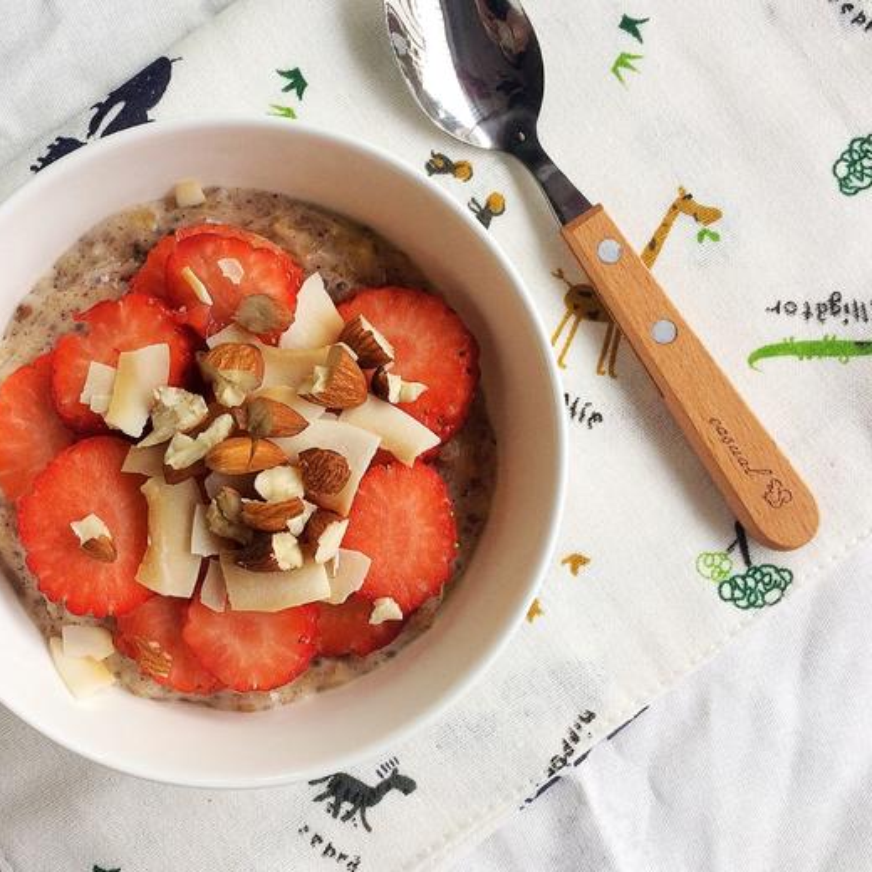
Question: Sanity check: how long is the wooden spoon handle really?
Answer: 3.8in.

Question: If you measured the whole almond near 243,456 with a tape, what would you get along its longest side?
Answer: 0.7in.

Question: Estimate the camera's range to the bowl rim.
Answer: 14.3in.

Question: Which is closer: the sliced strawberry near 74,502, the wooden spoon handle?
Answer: The sliced strawberry.

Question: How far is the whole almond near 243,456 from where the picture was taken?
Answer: 13.9in.

